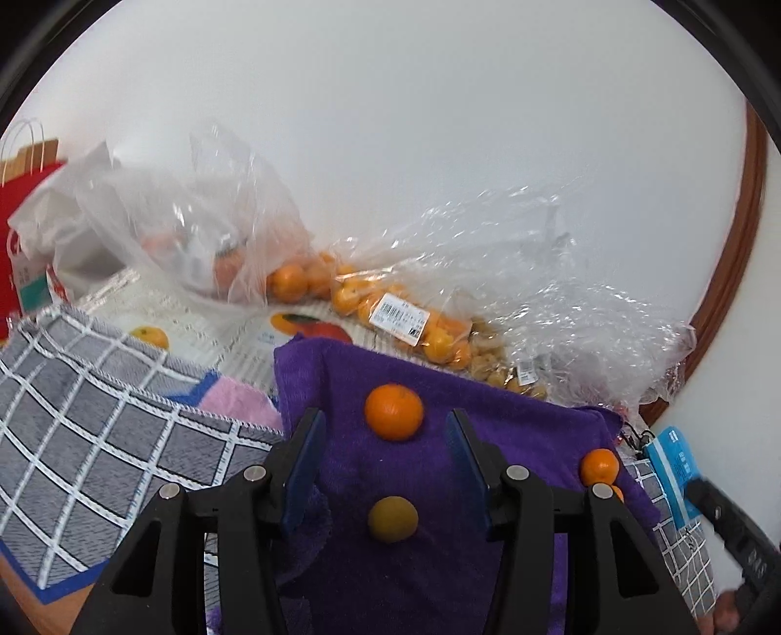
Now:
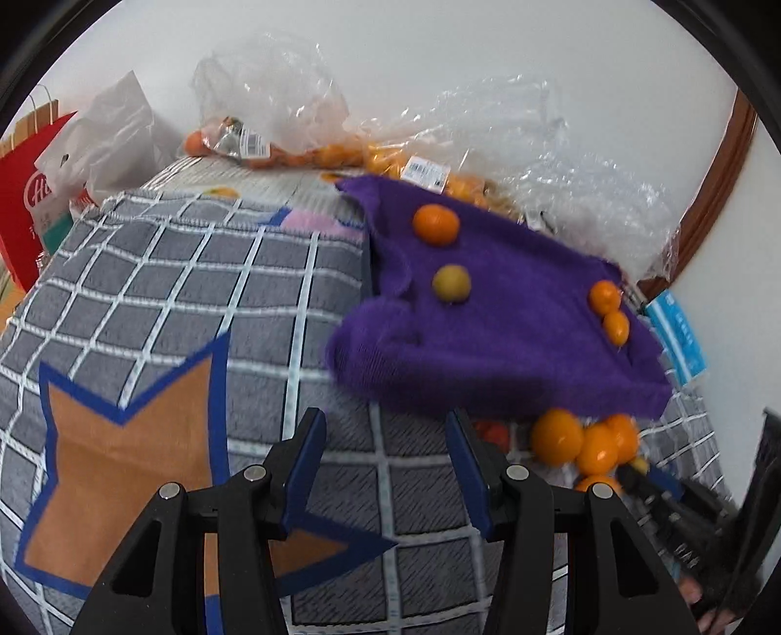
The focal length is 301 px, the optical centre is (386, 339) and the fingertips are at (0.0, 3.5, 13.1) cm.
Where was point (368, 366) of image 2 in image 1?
out of view
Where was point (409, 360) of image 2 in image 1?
out of view
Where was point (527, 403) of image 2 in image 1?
out of view
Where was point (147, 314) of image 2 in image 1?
[56, 495]
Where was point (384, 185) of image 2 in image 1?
[333, 355]
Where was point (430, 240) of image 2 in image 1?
[383, 433]
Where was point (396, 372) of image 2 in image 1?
out of view
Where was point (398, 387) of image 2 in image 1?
out of view
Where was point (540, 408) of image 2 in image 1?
out of view
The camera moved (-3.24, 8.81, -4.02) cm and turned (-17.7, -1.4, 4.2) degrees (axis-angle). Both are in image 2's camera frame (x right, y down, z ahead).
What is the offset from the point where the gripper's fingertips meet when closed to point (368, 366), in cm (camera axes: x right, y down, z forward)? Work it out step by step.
Same point in image 1: out of view, so can't triangulate
Depth by eye ~ 12.9 cm
Right of the camera = (x - centre x) * depth / focal length = (368 - 386) * 12.9 / 301 = -0.8 cm
Down from the camera = (y - centre y) * depth / focal length = (366 - 339) * 12.9 / 301 = 1.2 cm
From the fingertips = (right, down, depth) - fingertips = (-0.8, 1.2, 12.9) - (0.0, 3.5, 13.1) = (-0.8, -2.3, -0.2) cm
Is that point where the fingertips would close? no
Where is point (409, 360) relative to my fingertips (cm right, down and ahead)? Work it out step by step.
Same point in image 1: out of view, so can't triangulate
Depth by eye ~ 12.5 cm
Right of the camera = (x - centre x) * depth / focal length = (409 - 386) * 12.5 / 301 = 1.0 cm
Down from the camera = (y - centre y) * depth / focal length = (360 - 339) * 12.5 / 301 = 0.9 cm
From the fingertips = (right, down, depth) - fingertips = (1.0, 0.9, 12.5) - (0.0, 3.5, 13.1) = (1.0, -2.6, -0.6) cm
Is that point where the fingertips would close? no
